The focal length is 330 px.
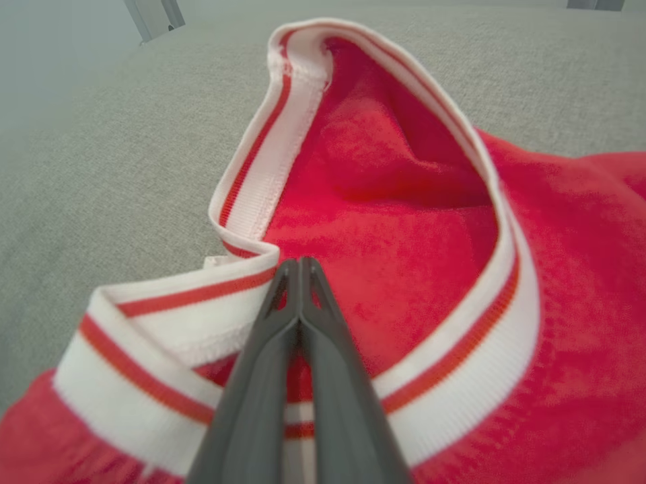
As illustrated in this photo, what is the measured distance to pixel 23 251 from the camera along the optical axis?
201mm

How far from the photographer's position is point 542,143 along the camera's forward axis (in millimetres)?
161

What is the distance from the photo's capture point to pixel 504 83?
198mm

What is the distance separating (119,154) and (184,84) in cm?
10.0

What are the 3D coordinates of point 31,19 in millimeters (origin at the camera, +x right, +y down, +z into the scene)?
(-674, -519, 669)

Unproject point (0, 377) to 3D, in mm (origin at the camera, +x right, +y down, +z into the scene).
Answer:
(-174, 74, 156)

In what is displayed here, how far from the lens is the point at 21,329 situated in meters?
0.17

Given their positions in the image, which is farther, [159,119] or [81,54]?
[81,54]

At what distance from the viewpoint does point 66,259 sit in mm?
184

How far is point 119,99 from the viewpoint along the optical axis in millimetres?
305

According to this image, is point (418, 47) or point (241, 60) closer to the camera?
point (418, 47)

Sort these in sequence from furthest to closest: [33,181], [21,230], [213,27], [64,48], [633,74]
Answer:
[64,48], [213,27], [33,181], [21,230], [633,74]

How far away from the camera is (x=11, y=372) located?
0.509ft

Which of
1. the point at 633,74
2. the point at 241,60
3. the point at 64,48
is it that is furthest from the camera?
the point at 64,48

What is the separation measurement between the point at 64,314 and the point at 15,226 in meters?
0.12

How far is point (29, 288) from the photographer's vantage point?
0.596 ft

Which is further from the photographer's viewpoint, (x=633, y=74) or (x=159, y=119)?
(x=159, y=119)

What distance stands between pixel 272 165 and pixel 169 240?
0.08 meters

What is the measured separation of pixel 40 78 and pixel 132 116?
747 mm

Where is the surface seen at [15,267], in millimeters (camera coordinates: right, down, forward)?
(-204, 17, 195)

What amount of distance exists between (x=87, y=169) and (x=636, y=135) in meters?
0.33

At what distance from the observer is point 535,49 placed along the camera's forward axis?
221 millimetres

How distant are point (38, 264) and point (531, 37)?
0.36 m
